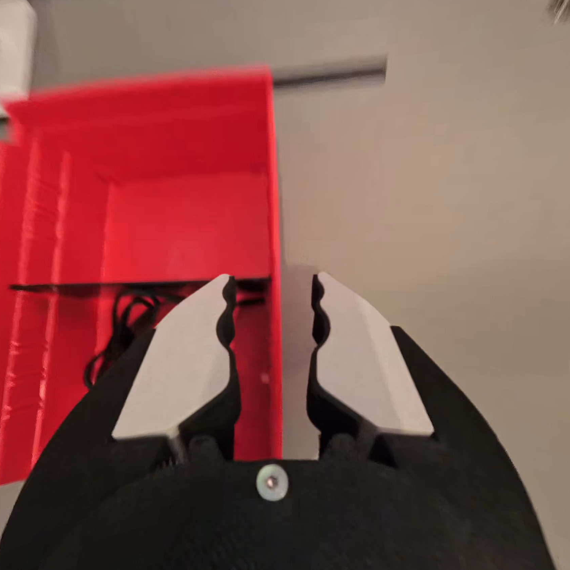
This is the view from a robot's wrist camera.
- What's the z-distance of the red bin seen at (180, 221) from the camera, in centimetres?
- The camera is 29.0 centimetres from the red bin seen at (180, 221).
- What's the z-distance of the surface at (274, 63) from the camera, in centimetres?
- The camera is 31.7 centimetres from the surface at (274, 63).
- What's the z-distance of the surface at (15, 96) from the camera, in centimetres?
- The camera is 33.0 centimetres from the surface at (15, 96).
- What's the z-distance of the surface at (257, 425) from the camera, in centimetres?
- The camera is 25.1 centimetres from the surface at (257, 425).
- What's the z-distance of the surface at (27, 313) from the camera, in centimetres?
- The camera is 21.0 centimetres from the surface at (27, 313).
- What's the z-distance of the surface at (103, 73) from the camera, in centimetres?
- The camera is 33.1 centimetres from the surface at (103, 73).
